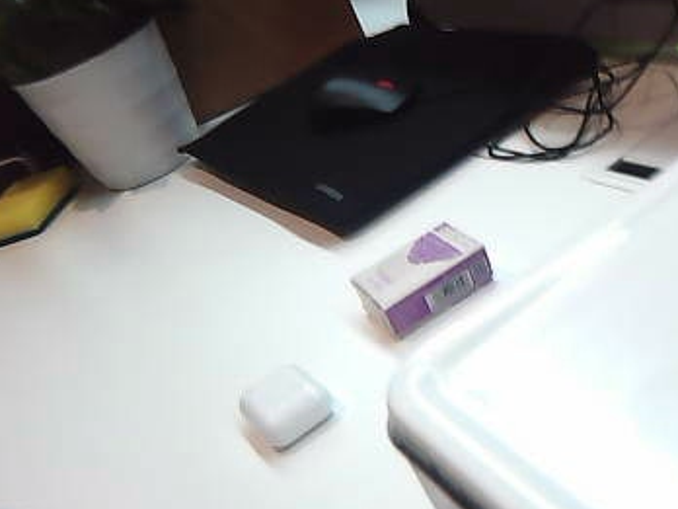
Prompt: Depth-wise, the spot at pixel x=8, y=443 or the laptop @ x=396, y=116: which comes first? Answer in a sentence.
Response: I'd say the spot at pixel x=8, y=443.

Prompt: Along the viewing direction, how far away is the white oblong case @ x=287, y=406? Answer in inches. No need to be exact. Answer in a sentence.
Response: The camera is 19 inches from the white oblong case @ x=287, y=406.

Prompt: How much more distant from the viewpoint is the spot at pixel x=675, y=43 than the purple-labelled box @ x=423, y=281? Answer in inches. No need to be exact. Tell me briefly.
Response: 5 inches farther.

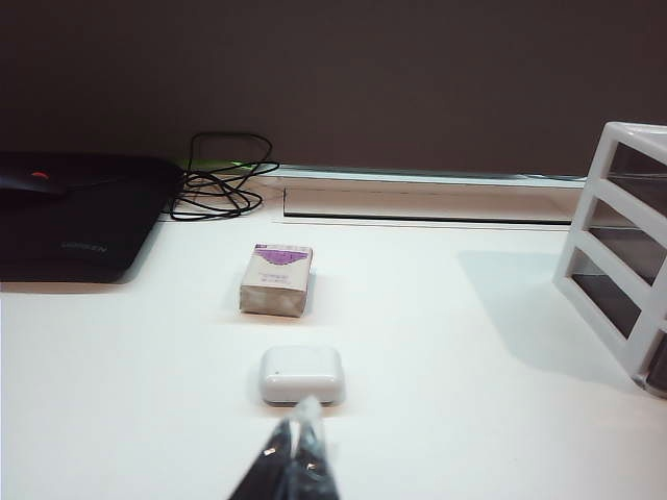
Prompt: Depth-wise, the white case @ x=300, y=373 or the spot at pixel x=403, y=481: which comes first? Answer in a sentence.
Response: I'd say the spot at pixel x=403, y=481.

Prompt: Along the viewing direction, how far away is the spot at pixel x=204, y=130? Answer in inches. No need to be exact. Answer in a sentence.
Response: The camera is 25 inches from the spot at pixel x=204, y=130.

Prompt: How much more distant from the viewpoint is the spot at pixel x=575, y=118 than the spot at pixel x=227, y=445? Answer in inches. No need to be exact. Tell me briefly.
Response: 16 inches farther.

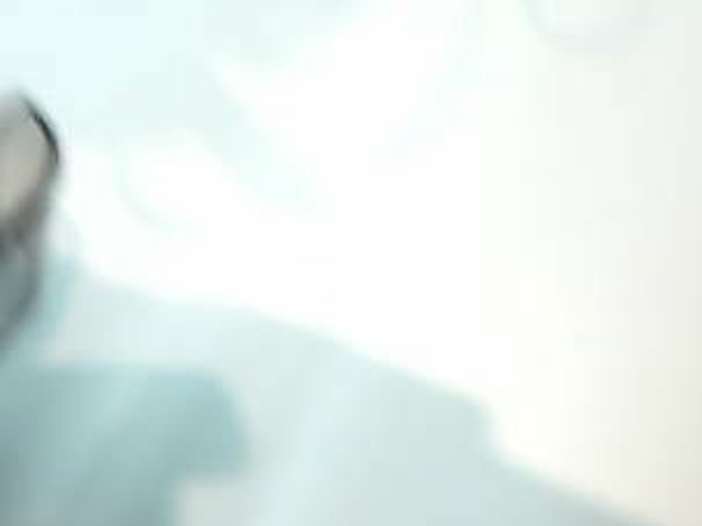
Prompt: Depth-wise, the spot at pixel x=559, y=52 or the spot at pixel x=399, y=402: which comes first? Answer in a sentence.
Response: I'd say the spot at pixel x=399, y=402.

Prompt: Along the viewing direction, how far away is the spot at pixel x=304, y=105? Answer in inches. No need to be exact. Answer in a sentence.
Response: The camera is 12 inches from the spot at pixel x=304, y=105.

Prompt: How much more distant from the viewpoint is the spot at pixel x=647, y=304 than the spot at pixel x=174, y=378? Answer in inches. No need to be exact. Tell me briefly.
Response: 2 inches farther.

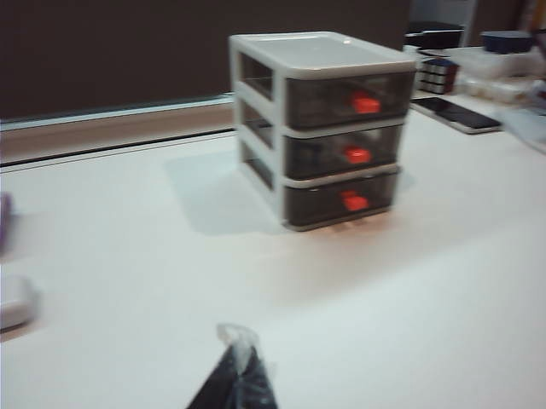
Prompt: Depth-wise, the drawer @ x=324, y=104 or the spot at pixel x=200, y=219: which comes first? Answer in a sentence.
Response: I'd say the drawer @ x=324, y=104.

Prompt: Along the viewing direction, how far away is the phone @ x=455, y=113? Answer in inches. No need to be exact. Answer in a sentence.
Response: The camera is 27 inches from the phone @ x=455, y=113.

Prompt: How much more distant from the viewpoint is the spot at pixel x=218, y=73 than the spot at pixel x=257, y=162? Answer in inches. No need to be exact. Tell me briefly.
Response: 10 inches farther.

